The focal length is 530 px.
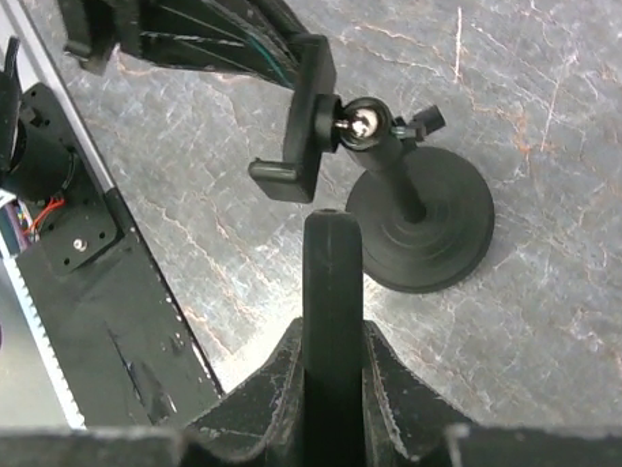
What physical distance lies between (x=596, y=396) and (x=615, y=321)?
0.171 ft

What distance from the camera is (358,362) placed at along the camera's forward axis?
106 mm

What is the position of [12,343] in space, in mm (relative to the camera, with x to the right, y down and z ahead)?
(-265, 99, 483)

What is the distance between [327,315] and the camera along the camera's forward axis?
0.350 feet

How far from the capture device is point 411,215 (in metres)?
0.374

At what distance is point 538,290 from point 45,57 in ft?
1.714

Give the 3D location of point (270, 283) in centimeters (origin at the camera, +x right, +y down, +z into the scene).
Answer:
(-3.2, 4.0, 42.7)

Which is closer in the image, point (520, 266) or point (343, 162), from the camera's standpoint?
point (520, 266)

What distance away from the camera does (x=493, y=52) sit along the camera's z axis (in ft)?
1.385

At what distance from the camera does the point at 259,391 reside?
9.4 centimetres

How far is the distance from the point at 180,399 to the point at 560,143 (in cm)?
35.2

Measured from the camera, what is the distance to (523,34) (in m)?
0.419

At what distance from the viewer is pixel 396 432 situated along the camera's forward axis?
0.074 metres

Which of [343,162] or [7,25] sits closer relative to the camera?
[343,162]

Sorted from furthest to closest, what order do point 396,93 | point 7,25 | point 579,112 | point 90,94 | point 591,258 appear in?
point 7,25
point 90,94
point 396,93
point 579,112
point 591,258

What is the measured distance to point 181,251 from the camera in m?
0.459

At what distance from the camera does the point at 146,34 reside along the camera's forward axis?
23.7 cm

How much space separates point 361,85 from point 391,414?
15.71 inches

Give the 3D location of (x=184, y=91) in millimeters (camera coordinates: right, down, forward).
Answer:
(-115, -129, 502)

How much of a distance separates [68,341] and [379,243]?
0.922 ft

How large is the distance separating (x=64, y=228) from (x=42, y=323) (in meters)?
0.086

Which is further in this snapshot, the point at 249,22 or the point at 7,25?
the point at 7,25

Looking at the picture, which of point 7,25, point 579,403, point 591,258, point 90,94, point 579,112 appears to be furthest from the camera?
point 7,25
